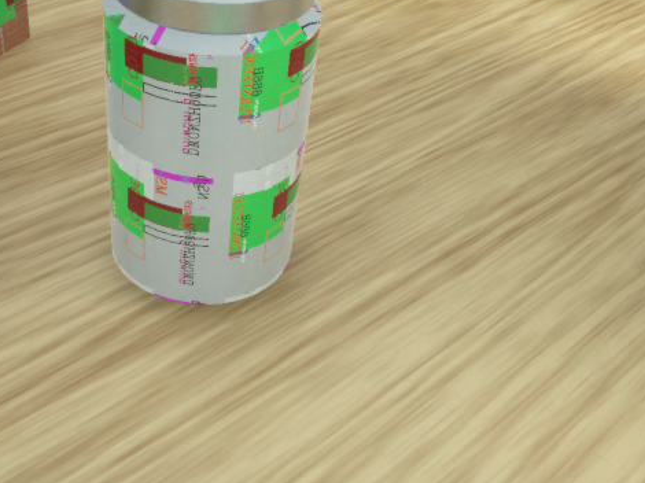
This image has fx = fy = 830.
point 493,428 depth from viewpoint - 0.340m
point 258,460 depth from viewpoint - 0.314m
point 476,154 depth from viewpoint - 0.488m
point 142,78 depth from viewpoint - 0.295m
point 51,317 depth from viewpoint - 0.352m
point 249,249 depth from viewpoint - 0.349m
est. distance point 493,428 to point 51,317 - 0.187m
